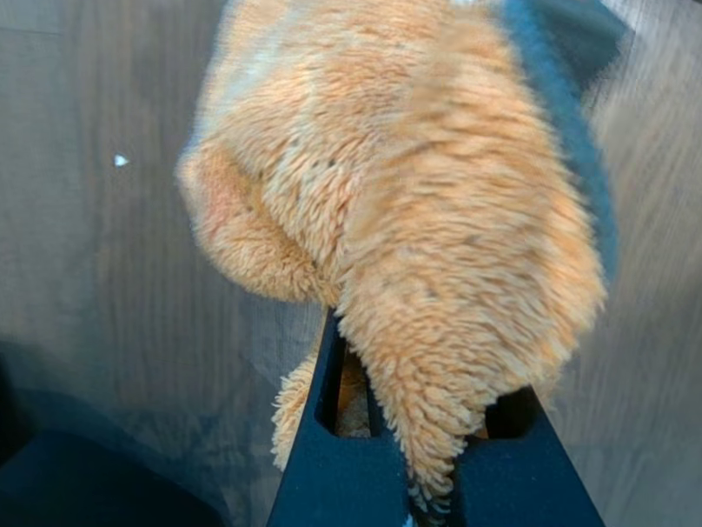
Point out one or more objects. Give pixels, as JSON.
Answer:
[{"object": "fluffy orange cloth", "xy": [402, 203]}]

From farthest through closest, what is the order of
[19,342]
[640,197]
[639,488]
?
1. [639,488]
2. [19,342]
3. [640,197]

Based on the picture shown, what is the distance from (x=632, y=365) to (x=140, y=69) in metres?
0.452

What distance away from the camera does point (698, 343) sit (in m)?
0.462

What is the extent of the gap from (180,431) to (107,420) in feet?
0.214

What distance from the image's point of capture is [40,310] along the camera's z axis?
453 mm

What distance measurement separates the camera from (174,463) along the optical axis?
511 millimetres

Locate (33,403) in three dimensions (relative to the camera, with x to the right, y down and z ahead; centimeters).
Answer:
(-28.3, 12.5, 48.9)

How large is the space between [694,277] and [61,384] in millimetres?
538

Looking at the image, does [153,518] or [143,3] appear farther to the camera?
[153,518]

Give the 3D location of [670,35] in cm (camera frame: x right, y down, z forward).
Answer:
(21.4, -15.3, 37.2)

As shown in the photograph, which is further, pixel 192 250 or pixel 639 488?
pixel 639 488

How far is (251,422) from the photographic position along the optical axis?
0.491 m

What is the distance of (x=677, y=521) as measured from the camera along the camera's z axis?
543 millimetres

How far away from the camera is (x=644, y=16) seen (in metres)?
0.367

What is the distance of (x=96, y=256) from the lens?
0.435 meters

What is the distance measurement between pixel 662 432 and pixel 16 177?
58.2 cm

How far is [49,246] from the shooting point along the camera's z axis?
1.418 ft
